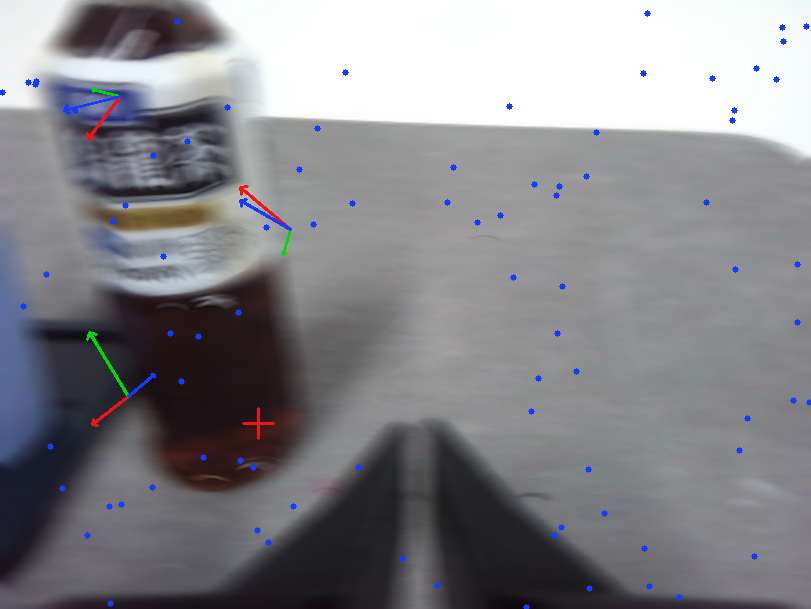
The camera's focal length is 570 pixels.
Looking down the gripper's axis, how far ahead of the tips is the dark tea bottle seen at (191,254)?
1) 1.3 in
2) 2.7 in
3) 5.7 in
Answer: 2) 2.7 in
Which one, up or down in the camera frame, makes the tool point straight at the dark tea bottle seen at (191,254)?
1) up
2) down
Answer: 1) up
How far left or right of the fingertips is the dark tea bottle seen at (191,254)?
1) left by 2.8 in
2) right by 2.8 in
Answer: 1) left by 2.8 in
